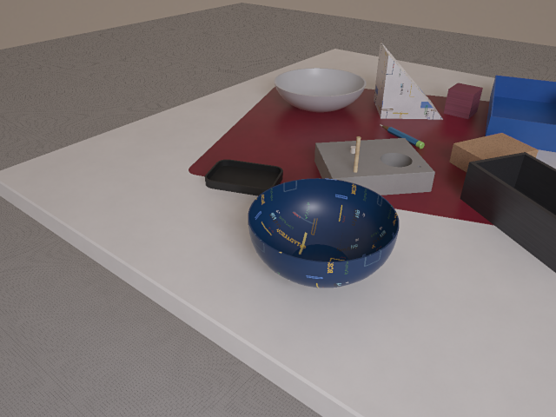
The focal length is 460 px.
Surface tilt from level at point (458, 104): 90 deg
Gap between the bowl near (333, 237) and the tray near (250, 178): 7.6 centimeters
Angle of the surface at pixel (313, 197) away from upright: 17 deg
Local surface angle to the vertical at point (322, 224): 51 deg
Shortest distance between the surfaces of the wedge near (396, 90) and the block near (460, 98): 0.8 centimeters
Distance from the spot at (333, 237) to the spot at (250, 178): 16.3 centimeters
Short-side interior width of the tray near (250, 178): 5.7 centimeters
